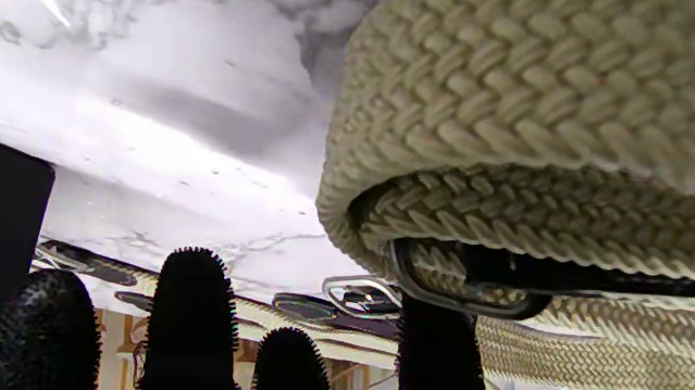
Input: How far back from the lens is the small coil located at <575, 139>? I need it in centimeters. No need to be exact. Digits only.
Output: 7
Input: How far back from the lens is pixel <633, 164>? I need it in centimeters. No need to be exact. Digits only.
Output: 7
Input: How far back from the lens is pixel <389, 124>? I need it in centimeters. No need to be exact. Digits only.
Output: 8
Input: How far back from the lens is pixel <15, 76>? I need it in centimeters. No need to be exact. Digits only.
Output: 14
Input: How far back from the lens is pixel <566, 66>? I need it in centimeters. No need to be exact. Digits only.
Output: 7
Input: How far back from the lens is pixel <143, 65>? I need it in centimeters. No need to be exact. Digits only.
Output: 13
